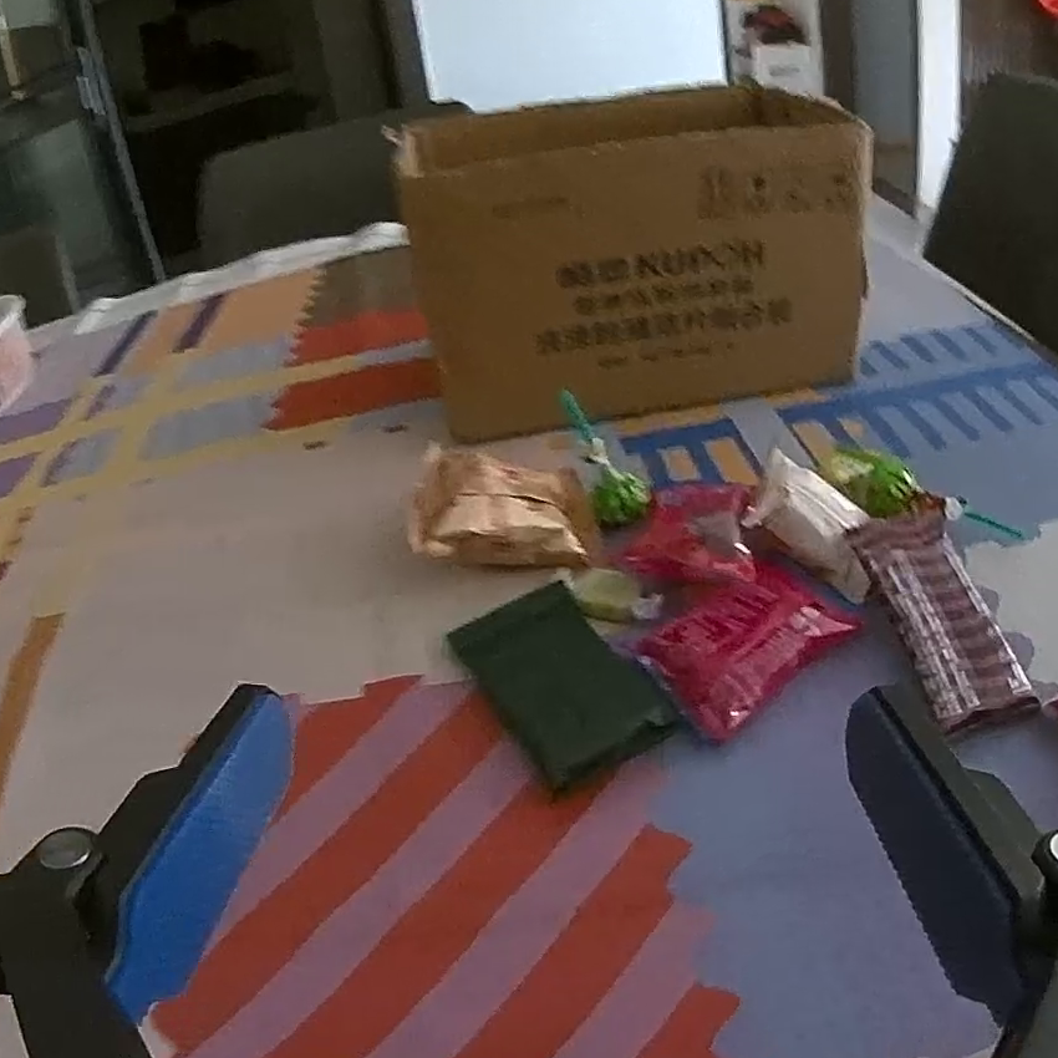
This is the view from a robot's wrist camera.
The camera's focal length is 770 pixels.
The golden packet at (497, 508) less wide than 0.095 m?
Yes.
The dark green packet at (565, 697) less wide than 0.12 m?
Yes.
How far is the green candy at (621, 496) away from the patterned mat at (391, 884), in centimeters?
Around 18.5 cm, point to point.
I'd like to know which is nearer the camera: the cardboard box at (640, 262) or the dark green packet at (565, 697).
The dark green packet is nearer the lens.
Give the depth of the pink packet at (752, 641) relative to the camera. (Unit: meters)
0.260 m or so.
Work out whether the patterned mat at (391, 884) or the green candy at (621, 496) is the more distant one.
The green candy sits farther back.
